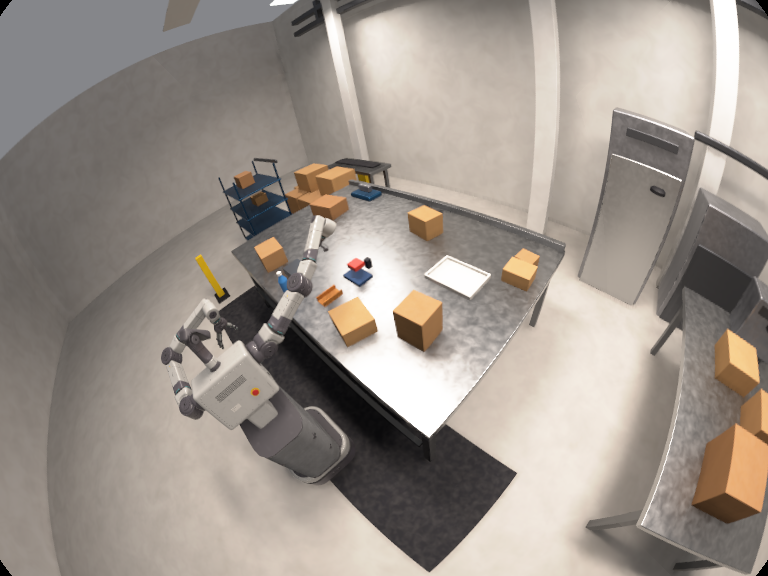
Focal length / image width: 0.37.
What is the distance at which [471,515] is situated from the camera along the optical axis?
1360 millimetres

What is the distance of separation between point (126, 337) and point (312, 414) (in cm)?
394.0

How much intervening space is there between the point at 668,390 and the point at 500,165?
3675 mm

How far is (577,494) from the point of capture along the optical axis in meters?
1.260

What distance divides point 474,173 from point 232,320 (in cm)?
416.8

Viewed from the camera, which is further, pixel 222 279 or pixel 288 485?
pixel 222 279

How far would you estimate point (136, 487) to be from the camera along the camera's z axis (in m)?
1.528

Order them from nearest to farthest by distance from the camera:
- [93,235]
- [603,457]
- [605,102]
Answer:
1. [603,457]
2. [605,102]
3. [93,235]

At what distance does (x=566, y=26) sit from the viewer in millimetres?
1766

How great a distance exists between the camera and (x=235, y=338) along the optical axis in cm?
287.5

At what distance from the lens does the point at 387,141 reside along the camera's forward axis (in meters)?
5.135

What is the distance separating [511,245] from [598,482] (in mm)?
1936

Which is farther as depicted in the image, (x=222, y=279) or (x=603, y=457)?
(x=222, y=279)

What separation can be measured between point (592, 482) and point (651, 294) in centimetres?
238.3

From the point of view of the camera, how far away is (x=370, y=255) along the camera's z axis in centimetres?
215.8

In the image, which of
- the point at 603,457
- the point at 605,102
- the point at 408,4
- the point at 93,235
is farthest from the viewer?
the point at 93,235

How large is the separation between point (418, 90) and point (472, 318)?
416.8cm

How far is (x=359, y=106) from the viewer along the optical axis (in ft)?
16.459

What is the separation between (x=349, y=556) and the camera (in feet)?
4.121

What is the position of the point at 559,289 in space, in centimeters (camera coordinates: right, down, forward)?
(190.6, 1.6, 267.8)

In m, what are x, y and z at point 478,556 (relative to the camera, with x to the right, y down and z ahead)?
(0.594, 1.689, 1.141)

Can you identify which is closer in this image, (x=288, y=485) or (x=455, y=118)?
(x=288, y=485)

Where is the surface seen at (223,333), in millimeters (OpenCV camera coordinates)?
(-1916, 543, 2988)
